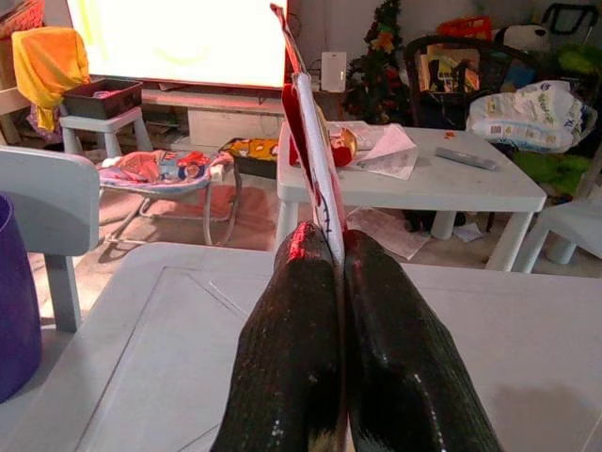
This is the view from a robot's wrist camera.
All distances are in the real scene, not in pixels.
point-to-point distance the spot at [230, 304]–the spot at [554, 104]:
65 inches.
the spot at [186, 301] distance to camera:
9 inches.
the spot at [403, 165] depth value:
43 inches.
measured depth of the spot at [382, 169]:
42 inches.
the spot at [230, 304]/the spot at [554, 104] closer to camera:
The spot at [230, 304].
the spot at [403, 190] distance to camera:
39 inches.
